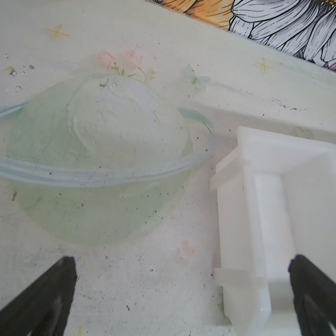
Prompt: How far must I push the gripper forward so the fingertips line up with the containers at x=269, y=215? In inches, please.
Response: 5.7 inches.

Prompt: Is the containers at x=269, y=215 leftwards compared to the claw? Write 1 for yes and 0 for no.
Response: 0

